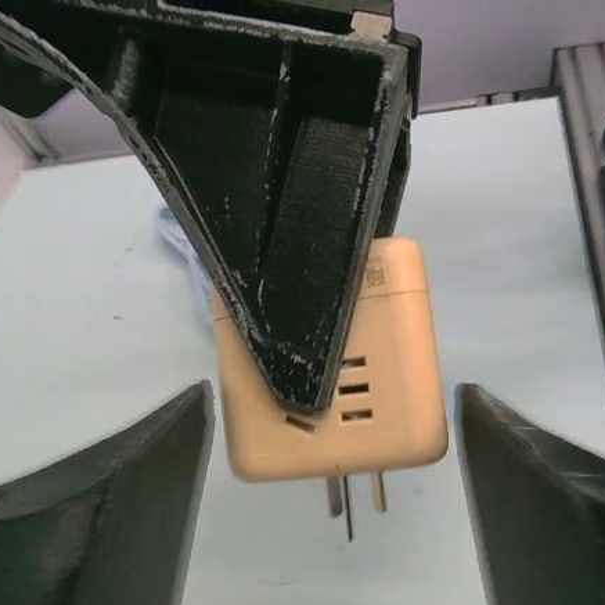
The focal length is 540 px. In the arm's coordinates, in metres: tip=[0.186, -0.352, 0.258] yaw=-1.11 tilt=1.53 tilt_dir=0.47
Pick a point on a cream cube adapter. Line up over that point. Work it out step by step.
Cream cube adapter: pixel (382, 422)
Where the gripper would land: (333, 400)
Error right in the picture ≈ 0.015 m
Error up in the picture ≈ -0.015 m
Picture right, in the arm's axes = (cos(yaw), sin(yaw)) = (cos(-1.11), sin(-1.11)) = (0.445, -0.896)
Picture up, in the arm's axes = (-sin(yaw), cos(yaw)) = (0.896, 0.445)
Move = error right × picture right + error up × picture up = 0.015 × (0.445, -0.896) + (-0.015) × (0.896, 0.445) = (-0.007, -0.020) m
New position = tip + move = (0.186, -0.352) + (-0.007, -0.020) = (0.179, -0.372) m
Length of the move = √((-0.007)² + (-0.020)²) = 0.021 m
Lined up to begin with (within 0.02 m)? 0.021 ≥ 0.02, so no
